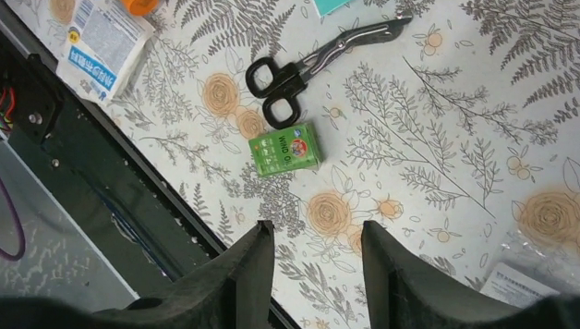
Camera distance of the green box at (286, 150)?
Depth: 33.6 cm.
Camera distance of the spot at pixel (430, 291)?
Depth: 7.9 cm.
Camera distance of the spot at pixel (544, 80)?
Depth: 25.8 cm.
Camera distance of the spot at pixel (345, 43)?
Depth: 31.1 cm.
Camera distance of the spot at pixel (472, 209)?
Depth: 29.3 cm.
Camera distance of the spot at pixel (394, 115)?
Depth: 30.8 cm.
